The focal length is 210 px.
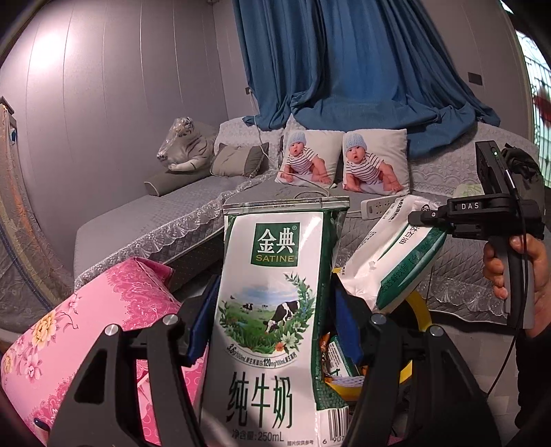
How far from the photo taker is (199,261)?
1187 millimetres

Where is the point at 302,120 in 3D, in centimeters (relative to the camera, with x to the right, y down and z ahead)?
(19.5, -75.0, 140.5)

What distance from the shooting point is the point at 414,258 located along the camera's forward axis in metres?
0.206

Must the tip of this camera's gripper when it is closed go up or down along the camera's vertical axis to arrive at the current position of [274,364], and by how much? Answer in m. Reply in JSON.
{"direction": "down", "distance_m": 0.023}

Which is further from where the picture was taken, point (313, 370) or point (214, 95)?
point (214, 95)

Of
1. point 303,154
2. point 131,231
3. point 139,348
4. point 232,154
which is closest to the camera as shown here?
point 139,348

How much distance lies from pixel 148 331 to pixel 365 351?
8.1 cm

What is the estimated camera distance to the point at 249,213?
11.7cm

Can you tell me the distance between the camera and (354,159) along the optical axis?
1.093m

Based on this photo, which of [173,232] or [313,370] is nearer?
[313,370]

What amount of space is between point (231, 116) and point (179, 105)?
667 millimetres

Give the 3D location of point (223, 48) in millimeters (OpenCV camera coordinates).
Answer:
(-613, -2058, 1804)

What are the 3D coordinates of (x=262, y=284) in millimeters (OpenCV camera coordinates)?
(-6, 28, 95)

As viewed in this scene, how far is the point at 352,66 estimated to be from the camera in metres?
1.162

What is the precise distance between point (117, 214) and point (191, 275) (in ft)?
2.726

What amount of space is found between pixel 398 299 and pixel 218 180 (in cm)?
164.1

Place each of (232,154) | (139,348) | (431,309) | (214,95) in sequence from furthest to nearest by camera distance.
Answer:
(214,95)
(232,154)
(431,309)
(139,348)

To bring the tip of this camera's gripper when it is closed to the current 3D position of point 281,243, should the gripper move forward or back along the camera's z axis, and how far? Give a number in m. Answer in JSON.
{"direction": "back", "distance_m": 0.027}

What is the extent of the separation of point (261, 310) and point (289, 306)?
0.49 inches

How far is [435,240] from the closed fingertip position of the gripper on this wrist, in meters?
0.204

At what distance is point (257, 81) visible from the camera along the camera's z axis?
1633 mm

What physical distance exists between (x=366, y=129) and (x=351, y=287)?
113.1cm

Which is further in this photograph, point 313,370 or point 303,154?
point 303,154

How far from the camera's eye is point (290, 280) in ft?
0.307

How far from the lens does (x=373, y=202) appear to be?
774 millimetres

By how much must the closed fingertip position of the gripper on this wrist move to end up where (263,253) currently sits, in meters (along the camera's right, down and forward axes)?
(-0.006, -0.020, -0.028)

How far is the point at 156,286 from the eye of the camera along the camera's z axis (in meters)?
0.447
